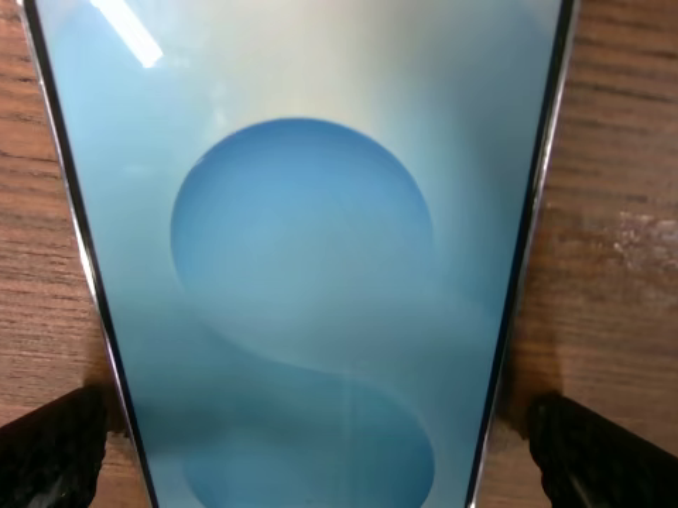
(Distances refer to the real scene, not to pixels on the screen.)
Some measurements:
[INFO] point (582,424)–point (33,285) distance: 0.10 m
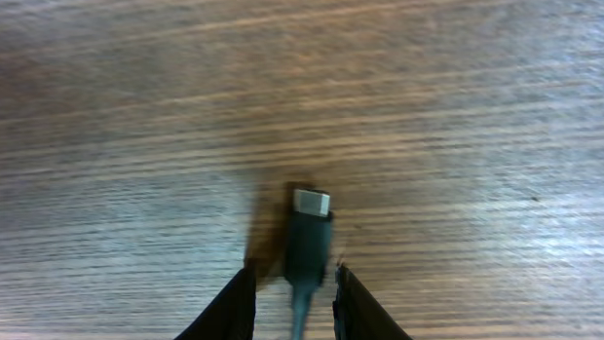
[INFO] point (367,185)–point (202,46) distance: 0.05 m
